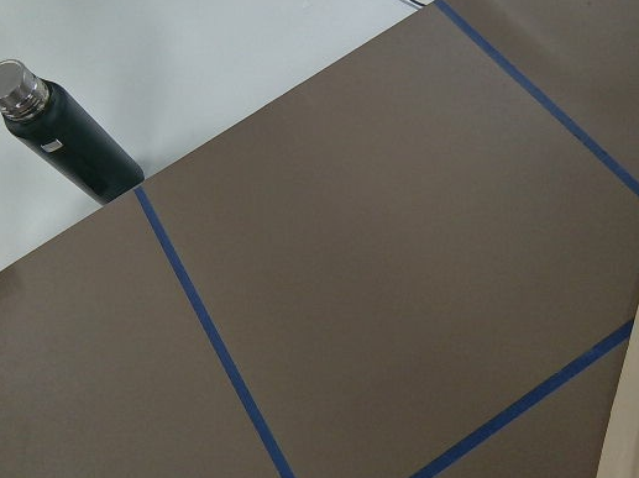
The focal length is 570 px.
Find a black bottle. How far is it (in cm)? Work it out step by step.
Position in the image: (40, 111)
Edges: (37, 153), (82, 108)
Size in the image = √((82 − 37)² + (153 − 108)²) = 64 px
Real size ≈ 6.7 cm
Depth = focal length × real size ÷ size in the image = 570 × 6.7 ÷ 64 = 59.7 cm
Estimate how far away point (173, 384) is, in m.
0.533
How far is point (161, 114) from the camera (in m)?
0.804
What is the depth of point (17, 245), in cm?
75.4
